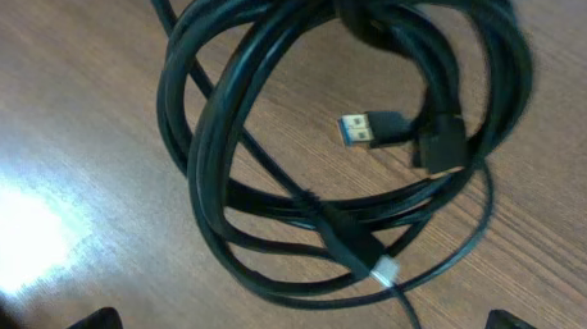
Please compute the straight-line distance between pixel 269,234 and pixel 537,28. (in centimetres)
Looks like 31 centimetres.
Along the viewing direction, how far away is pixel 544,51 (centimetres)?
I'd say 37 centimetres.
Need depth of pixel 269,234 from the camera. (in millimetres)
About 360 millimetres.
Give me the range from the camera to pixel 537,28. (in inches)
Close to 15 inches.
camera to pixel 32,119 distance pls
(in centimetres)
46 centimetres or so.
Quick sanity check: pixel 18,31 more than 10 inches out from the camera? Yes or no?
yes
